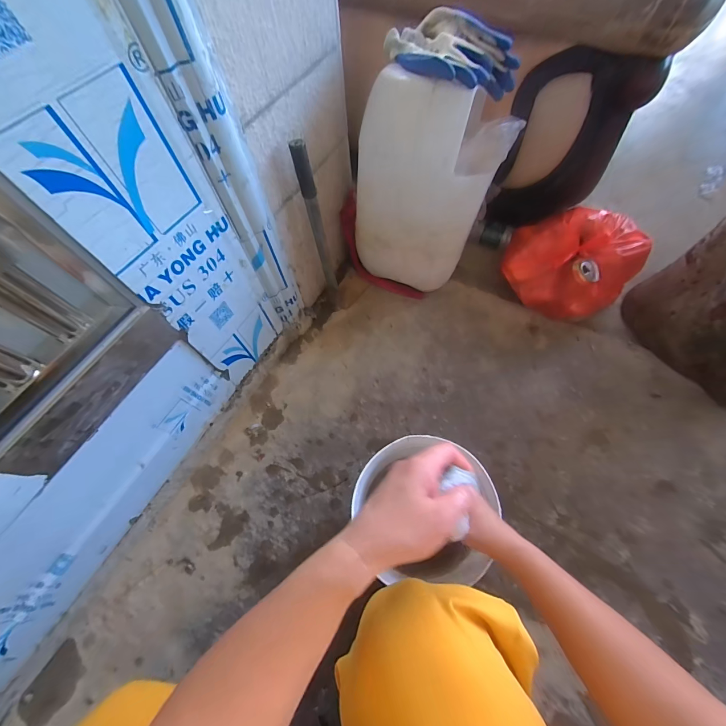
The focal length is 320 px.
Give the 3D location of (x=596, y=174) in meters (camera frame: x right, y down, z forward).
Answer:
(0.549, -0.443, 0.763)

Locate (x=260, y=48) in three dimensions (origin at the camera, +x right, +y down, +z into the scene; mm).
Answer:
(-139, -428, 440)

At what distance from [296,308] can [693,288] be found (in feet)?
2.871

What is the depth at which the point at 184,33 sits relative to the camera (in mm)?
335

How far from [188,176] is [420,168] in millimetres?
389

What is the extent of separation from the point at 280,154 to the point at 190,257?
24.7cm

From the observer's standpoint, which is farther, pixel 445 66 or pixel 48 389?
pixel 445 66

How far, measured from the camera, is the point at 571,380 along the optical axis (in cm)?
77.0

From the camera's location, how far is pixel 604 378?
0.787m

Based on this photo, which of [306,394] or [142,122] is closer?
[142,122]

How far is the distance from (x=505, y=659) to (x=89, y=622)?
2.308 ft

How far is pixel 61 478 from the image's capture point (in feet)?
1.465

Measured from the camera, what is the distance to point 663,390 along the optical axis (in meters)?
0.723

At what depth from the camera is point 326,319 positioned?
851mm

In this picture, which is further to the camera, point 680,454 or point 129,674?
point 680,454

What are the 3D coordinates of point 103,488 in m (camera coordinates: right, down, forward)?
(-0.417, 0.202, 0.522)

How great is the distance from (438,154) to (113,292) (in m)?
0.545

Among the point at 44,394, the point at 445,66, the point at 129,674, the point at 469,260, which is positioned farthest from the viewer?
the point at 469,260

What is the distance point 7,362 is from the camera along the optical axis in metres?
0.361

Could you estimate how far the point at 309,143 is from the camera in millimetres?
608

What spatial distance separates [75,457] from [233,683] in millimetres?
410

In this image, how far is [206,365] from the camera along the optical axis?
1.993 feet

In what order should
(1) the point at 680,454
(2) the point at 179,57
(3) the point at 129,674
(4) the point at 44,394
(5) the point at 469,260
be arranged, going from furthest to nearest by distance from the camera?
1. (5) the point at 469,260
2. (1) the point at 680,454
3. (3) the point at 129,674
4. (4) the point at 44,394
5. (2) the point at 179,57
